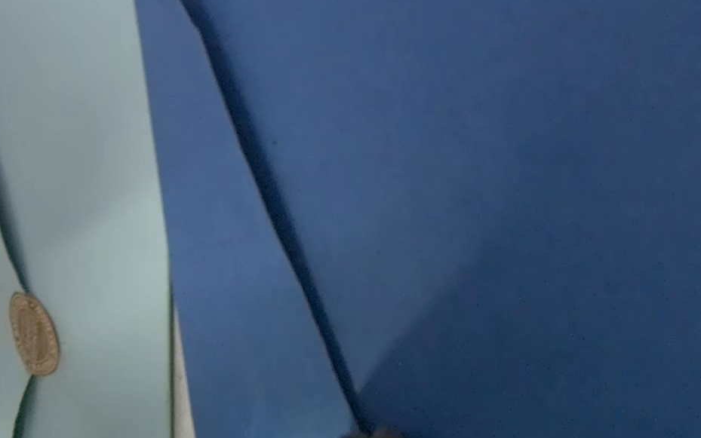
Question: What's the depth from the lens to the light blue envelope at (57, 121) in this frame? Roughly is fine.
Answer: 13cm

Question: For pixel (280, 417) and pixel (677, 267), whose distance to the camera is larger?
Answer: pixel (280, 417)

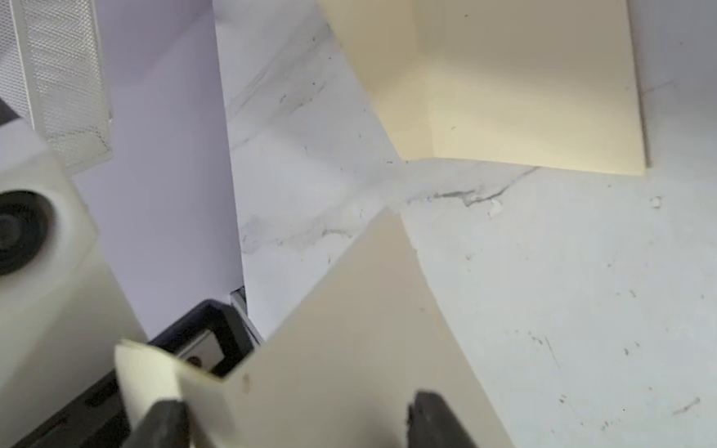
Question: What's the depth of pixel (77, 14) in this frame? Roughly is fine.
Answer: 41cm

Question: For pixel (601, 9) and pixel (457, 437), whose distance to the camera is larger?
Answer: pixel (601, 9)

